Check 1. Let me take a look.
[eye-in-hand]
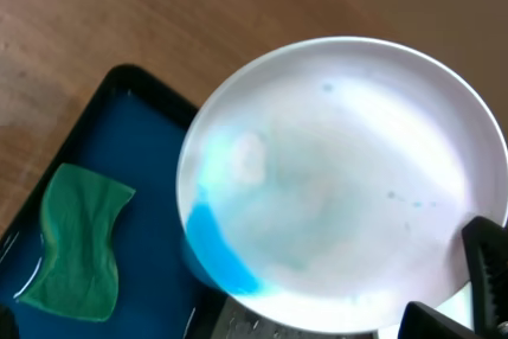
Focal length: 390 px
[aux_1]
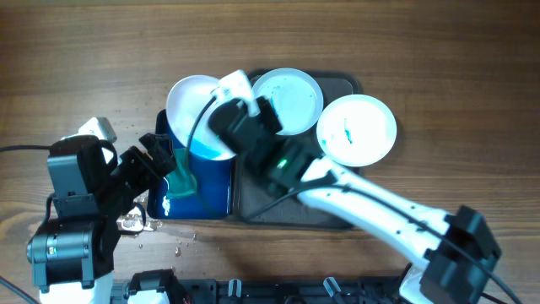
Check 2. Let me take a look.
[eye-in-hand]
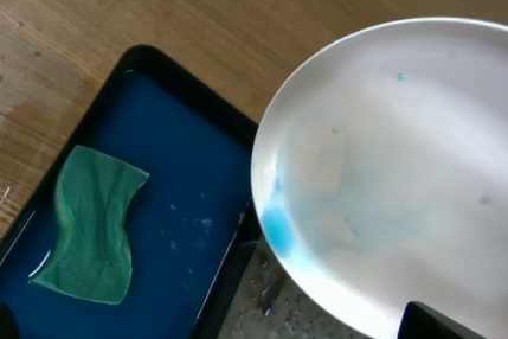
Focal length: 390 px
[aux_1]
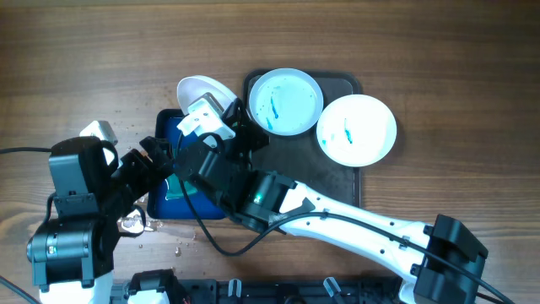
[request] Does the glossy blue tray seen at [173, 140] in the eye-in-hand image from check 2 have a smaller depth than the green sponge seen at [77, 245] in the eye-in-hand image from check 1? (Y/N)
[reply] N
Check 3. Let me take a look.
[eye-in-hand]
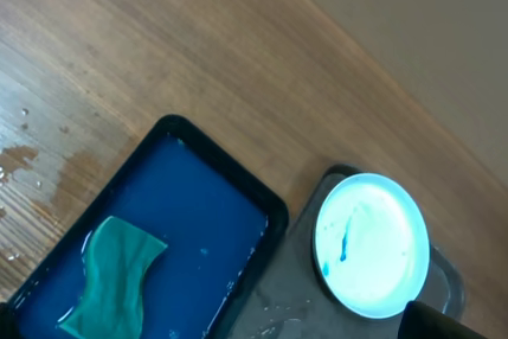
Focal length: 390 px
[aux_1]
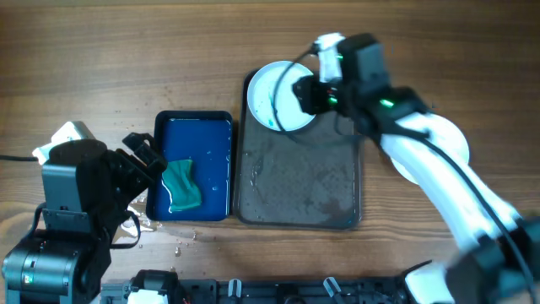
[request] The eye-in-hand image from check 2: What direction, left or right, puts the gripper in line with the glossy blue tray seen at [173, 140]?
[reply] left
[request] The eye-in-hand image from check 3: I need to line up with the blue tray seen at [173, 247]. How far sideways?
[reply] 39 mm to the left
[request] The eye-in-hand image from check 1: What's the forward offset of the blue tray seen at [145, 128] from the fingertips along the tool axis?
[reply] 288 mm
